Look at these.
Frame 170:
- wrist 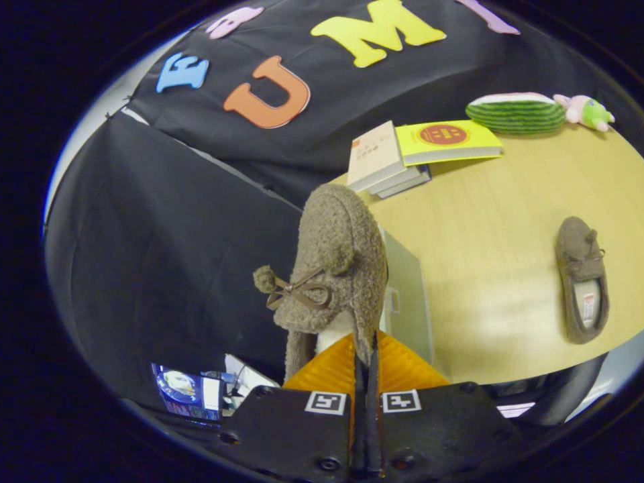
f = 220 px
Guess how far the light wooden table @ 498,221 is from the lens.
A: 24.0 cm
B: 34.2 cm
B
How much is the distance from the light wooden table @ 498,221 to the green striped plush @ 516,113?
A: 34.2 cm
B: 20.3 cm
A
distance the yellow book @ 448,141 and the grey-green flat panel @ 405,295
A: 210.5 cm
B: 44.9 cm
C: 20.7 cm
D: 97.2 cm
B
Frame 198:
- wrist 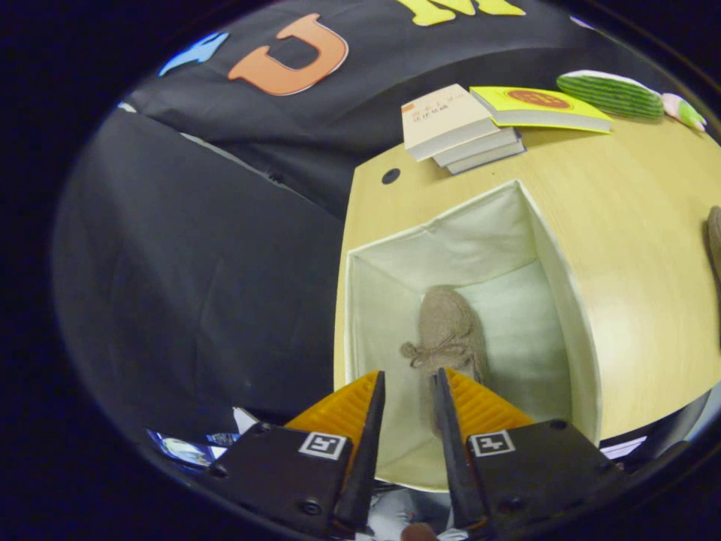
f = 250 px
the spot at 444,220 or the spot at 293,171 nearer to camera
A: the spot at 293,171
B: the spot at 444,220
B
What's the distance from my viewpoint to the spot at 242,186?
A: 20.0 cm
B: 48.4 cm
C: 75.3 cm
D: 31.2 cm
C
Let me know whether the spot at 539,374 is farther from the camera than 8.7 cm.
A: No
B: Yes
B
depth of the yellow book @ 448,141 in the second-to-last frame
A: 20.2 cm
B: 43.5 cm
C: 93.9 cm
B
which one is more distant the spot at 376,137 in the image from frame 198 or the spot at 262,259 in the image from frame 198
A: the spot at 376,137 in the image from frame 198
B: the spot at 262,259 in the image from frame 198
B
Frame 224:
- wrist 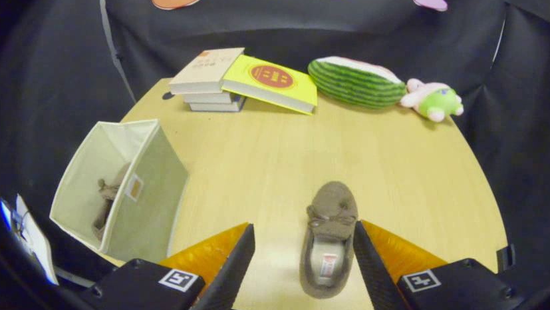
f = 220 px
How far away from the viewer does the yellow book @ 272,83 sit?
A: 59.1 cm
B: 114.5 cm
A
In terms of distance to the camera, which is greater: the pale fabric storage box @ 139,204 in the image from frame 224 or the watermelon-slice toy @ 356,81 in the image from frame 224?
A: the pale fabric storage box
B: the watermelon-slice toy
B
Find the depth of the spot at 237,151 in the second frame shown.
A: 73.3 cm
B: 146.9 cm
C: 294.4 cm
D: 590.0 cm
A
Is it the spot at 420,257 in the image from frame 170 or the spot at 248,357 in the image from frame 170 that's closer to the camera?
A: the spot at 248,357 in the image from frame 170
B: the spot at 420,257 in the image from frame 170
B
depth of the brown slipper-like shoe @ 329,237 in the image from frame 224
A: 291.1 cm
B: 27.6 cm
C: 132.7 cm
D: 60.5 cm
B
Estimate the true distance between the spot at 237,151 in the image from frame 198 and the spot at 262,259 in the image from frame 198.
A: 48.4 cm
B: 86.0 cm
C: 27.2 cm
A
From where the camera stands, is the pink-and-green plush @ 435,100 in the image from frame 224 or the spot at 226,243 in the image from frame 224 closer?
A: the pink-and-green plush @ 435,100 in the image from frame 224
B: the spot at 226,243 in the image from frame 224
B
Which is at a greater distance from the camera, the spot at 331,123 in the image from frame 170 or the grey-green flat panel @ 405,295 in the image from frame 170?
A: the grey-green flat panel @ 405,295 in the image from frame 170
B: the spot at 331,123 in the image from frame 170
B
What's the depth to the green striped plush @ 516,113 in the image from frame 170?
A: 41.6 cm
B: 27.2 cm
B
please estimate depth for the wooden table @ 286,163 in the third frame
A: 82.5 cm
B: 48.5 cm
B
